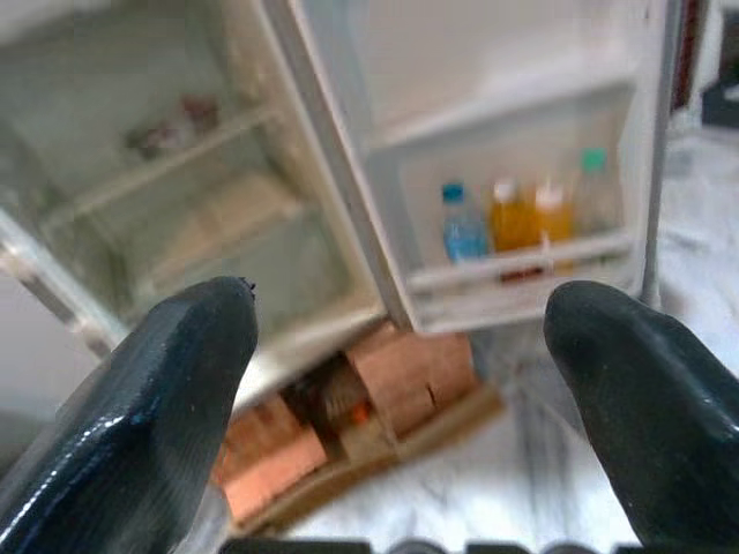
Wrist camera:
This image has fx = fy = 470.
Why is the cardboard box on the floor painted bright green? The cardboard box isn't green; it is brown.
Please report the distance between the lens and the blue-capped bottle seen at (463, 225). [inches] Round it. It's 26 in away.
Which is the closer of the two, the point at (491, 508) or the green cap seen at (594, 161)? Should be the green cap seen at (594, 161).
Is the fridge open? Yes, the fridge is standing open.
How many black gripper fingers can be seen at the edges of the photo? Two gripper fingers.
